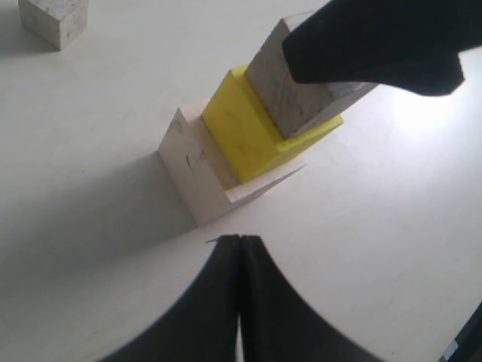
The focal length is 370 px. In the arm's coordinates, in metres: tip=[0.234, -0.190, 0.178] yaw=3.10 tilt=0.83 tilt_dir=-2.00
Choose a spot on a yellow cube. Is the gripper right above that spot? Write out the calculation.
Yellow cube: at (250, 141)
Going straight down, the gripper lands at: (142, 295)
Error right in the picture ≈ 0.039 m
Error up in the picture ≈ 0.087 m
Picture right, in the arm's axes = (cos(yaw), sin(yaw)) = (cos(3.10), sin(3.10)) = (-0.999, 0.042)
Picture up, in the arm's axes = (-sin(yaw), cos(yaw)) = (-0.042, -0.999)
Move = error right × picture right + error up × picture up = 0.039 × (-0.999, 0.042) + 0.087 × (-0.042, -0.999) = (-0.043, -0.085) m
Goal = tip + move = (0.234, -0.190) + (-0.043, -0.085) = (0.191, -0.275) m
Distance to move = √((-0.043)² + (-0.085)²) = 0.095 m
Lined up (within 0.02 m)? 0.095 ≥ 0.02, so no
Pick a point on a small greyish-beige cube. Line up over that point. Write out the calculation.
Small greyish-beige cube: at (57, 20)
Going straight down, the gripper lands at: (142, 295)
Error right in the picture ≈ -0.095 m
Error up in the picture ≈ 0.207 m
Picture right, in the arm's axes = (cos(yaw), sin(yaw)) = (cos(3.10), sin(3.10)) = (-0.999, 0.042)
Picture up, in the arm's axes = (-sin(yaw), cos(yaw)) = (-0.042, -0.999)
Move = error right × picture right + error up × picture up = -0.095 × (-0.999, 0.042) + 0.207 × (-0.042, -0.999) = (0.086, -0.211) m
Goal = tip + move = (0.234, -0.190) + (0.086, -0.211) = (0.320, -0.401) m
Distance to move = √(0.086² + (-0.211)²) = 0.228 m
Lined up before moving (within 0.02 m)? 0.228 ≥ 0.02, so no
